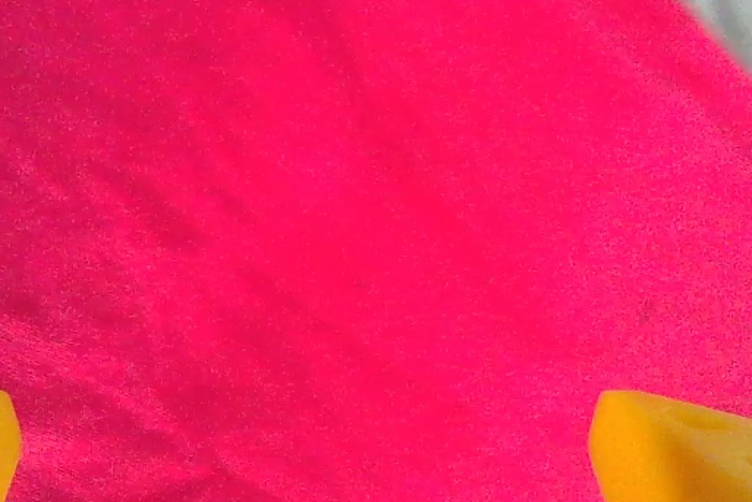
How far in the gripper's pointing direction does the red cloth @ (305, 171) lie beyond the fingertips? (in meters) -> 0.093 m from the fingertips.
